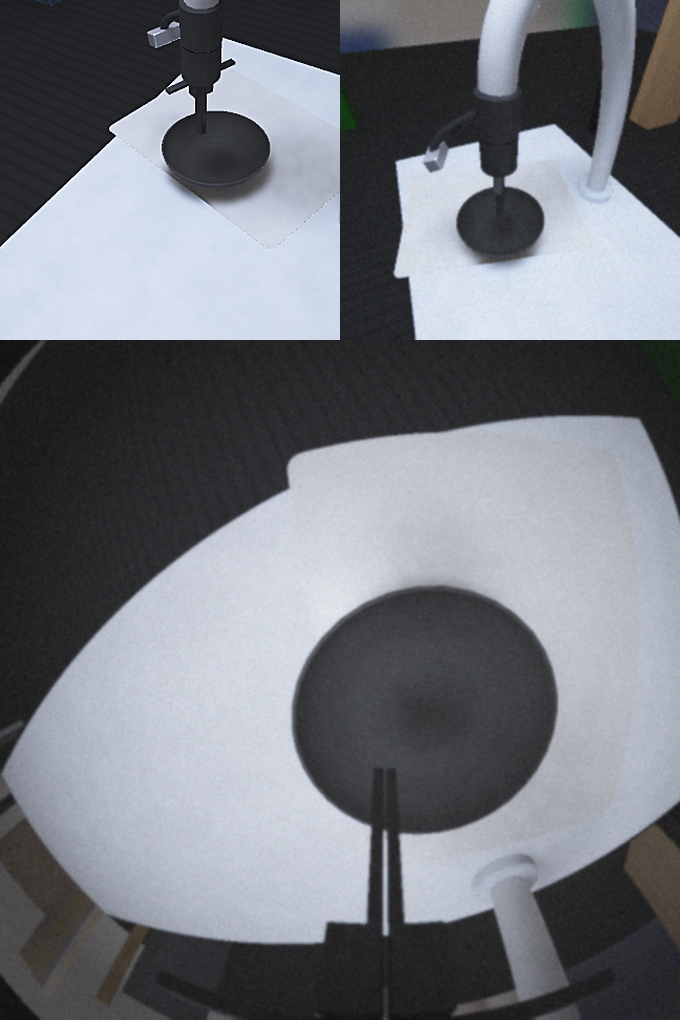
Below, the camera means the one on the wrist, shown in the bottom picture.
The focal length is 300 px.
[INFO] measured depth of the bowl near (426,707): 235mm
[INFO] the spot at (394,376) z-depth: 600mm
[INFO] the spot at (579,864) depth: 276mm
